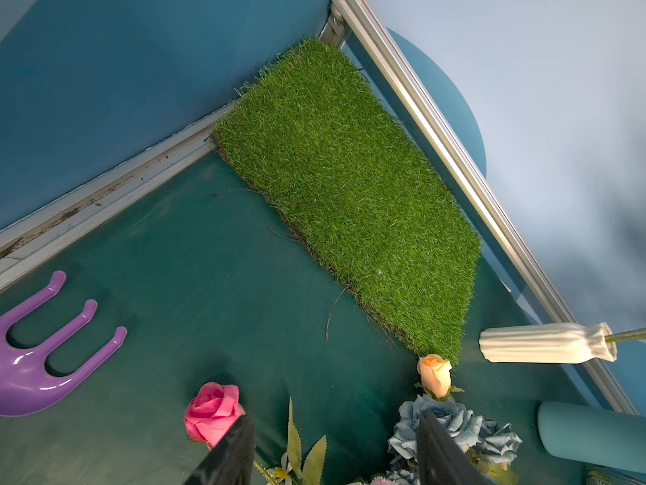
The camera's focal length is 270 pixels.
* **farther object (point (300,300) | point (236,395)):** point (300,300)
* **point (38,313) observed depth:** 8.7 in
* **point (217,339) camera range:** 10.8 in
* **camera-nearest of point (573,280) and point (395,281):** point (395,281)
* **camera-to-point (278,162) distance:** 14.1 in
* **distance point (217,339) to point (278,162):** 8.3 in
* **range point (236,395) to point (395,281):** 10.2 in
